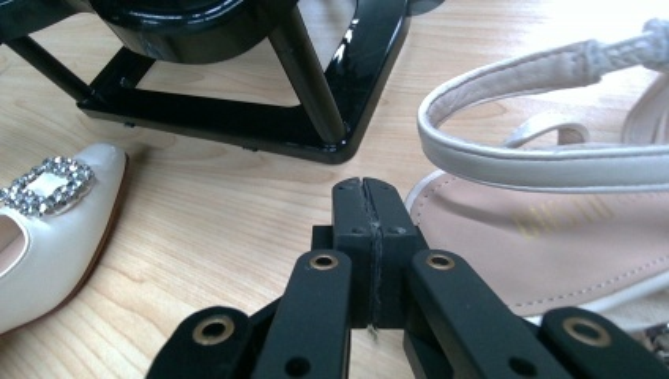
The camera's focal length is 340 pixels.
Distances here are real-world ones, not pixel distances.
d(the point at (x=343, y=283), the point at (x=452, y=269)): 2.3 cm
camera proximity the point at (x=49, y=193) vs the point at (x=638, y=299): The point at (x=638, y=299)
more remote of the point at (x=156, y=332) and the point at (x=576, y=210): The point at (x=156, y=332)
the point at (x=343, y=283) camera distance: 6.5 cm
